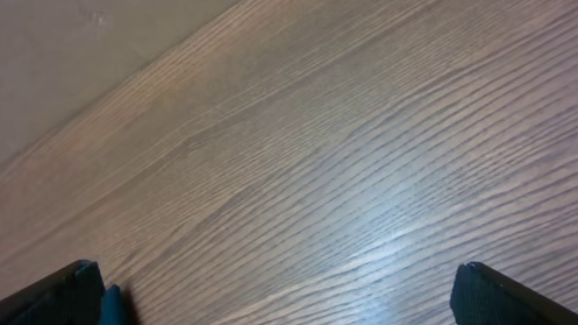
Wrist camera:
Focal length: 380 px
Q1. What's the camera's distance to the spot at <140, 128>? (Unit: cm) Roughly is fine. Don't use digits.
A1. Fifty-three centimetres

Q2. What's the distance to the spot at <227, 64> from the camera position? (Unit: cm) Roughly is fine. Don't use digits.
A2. Fifty centimetres

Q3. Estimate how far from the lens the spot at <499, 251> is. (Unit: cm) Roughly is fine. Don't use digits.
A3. Thirty-four centimetres

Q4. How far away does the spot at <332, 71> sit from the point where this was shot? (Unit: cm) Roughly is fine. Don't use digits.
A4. Forty-four centimetres

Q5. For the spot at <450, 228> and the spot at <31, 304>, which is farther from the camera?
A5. The spot at <450, 228>

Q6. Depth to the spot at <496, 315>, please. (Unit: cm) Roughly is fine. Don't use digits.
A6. Eight centimetres

